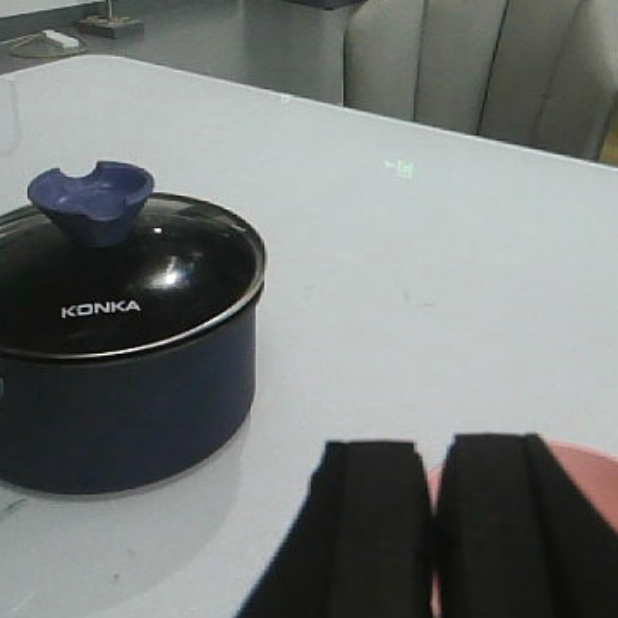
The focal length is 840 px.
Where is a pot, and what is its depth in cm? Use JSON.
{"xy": [88, 316], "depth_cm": 40.7}
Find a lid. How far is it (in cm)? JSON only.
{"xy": [43, 284], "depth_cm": 42.6}
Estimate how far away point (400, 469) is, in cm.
10.2
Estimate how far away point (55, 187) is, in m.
0.430
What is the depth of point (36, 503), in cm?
42.7
